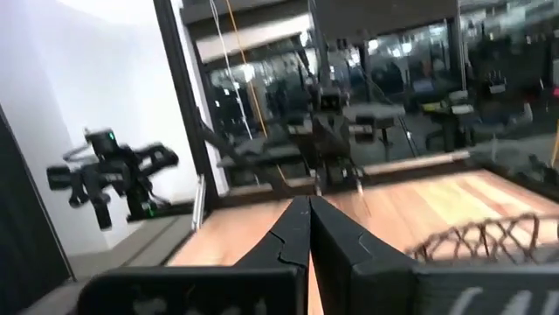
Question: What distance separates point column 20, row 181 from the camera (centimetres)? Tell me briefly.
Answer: The distance between the lens and point column 20, row 181 is 217.7 cm.

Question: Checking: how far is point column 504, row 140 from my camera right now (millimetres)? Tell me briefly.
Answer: Measured from the camera, point column 504, row 140 is 3263 mm away.

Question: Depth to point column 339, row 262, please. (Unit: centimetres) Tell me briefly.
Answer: The camera sees point column 339, row 262 at a depth of 6.5 cm.

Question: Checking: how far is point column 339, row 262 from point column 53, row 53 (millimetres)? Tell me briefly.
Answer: Between point column 339, row 262 and point column 53, row 53, the distance is 3358 mm.

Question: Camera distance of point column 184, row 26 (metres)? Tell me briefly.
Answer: Along the camera's viewing axis, point column 184, row 26 is 3.598 m out.

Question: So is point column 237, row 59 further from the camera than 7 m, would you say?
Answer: no

